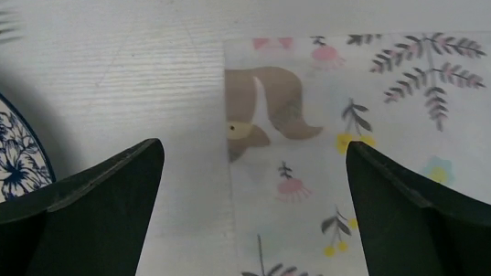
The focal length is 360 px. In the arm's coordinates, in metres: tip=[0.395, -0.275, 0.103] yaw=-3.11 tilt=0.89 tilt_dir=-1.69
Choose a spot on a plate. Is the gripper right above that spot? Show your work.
Plate: pixel (14, 163)
Going straight down, the gripper lands at: (236, 132)
Error right in the image ≈ -0.134 m
Error up in the image ≈ -0.017 m
Image right, in the arm's axes = (cos(yaw), sin(yaw)) = (cos(-3.11), sin(-3.11)) = (-1.000, -0.032)
Image up, in the arm's axes = (-sin(yaw), cos(yaw)) = (0.032, -1.000)
Move = error right · image right + error up · image up = -0.134 · (-1.000, -0.032) + (-0.017) · (0.032, -1.000) = (0.133, 0.021) m
Goal = tip + move = (0.395, -0.275) + (0.133, 0.021) = (0.528, -0.254) m
Length of the move = √(0.133² + 0.021²) = 0.135 m
Lined up (within 0.02 m)? 0.135 ≥ 0.02, so no
